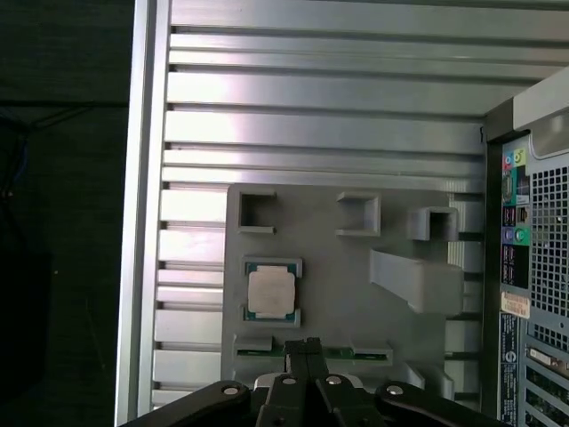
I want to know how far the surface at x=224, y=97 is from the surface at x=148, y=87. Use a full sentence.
The real-world distance between the surface at x=224, y=97 and the surface at x=148, y=87 is approximately 7.8 cm.

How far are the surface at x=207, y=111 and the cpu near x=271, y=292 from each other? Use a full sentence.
The surface at x=207, y=111 and the cpu near x=271, y=292 are 19.1 cm apart.

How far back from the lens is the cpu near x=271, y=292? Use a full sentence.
The z-distance from the camera to the cpu near x=271, y=292 is 33.1 cm.

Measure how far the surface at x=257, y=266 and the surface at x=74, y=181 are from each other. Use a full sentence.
The segment joining the surface at x=257, y=266 and the surface at x=74, y=181 has a length of 112.7 cm.

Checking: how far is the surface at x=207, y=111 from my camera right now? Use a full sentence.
The estimated depth of the surface at x=207, y=111 from the camera is 35.7 cm.

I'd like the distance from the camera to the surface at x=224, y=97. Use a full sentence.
The depth of the surface at x=224, y=97 is 35.7 cm.

